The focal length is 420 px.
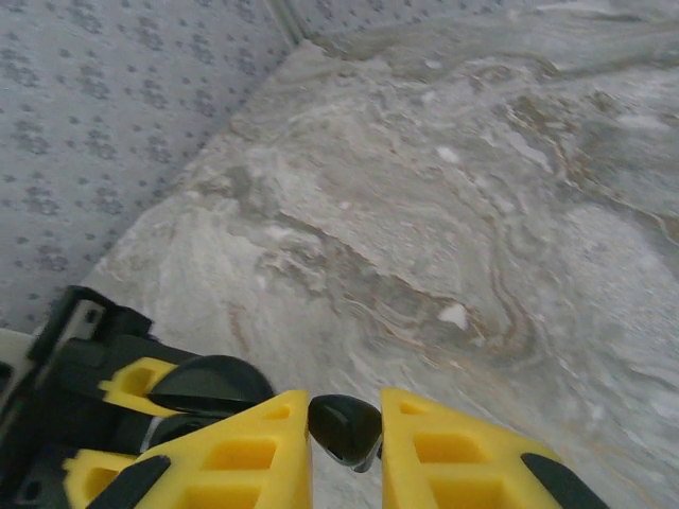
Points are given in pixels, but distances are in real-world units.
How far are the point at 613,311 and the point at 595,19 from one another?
34.7 cm

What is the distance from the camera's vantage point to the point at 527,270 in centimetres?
29.8

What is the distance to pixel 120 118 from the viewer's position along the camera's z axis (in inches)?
24.90

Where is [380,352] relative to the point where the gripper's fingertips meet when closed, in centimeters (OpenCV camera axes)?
(2.9, 3.8, 21.9)

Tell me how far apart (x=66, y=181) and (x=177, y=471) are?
675 mm

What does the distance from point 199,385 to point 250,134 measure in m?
0.555

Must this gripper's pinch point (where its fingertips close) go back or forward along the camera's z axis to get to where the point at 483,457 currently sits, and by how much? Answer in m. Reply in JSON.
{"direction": "back", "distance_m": 0.026}

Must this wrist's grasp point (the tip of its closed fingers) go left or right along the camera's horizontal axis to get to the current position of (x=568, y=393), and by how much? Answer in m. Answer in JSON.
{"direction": "right", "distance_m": 0.132}

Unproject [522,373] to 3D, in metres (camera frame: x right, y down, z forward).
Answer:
(0.114, 0.075, 0.258)

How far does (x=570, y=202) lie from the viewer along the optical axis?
316mm

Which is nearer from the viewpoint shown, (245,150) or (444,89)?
(444,89)

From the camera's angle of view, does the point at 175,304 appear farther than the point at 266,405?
Yes

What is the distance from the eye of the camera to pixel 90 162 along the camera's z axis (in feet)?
2.028

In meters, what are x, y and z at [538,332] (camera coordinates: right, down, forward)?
(0.129, 0.051, 0.269)

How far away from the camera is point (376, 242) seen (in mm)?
382

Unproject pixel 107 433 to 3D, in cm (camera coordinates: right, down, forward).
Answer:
(-10.4, 7.9, 18.2)

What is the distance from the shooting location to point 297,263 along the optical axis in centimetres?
41.3

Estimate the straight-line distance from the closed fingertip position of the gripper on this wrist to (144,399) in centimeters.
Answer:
10.0

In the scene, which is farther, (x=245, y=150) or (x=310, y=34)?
(x=310, y=34)

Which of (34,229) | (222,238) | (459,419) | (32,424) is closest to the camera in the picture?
(459,419)

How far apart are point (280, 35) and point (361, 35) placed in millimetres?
203

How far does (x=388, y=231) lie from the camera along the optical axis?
0.382 m

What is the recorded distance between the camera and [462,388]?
270 mm

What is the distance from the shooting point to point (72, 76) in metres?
0.576

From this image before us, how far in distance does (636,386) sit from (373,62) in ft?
1.713

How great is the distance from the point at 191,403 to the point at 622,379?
0.757 feet

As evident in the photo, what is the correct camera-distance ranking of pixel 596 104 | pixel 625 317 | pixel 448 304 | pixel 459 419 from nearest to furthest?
pixel 459 419 → pixel 625 317 → pixel 448 304 → pixel 596 104
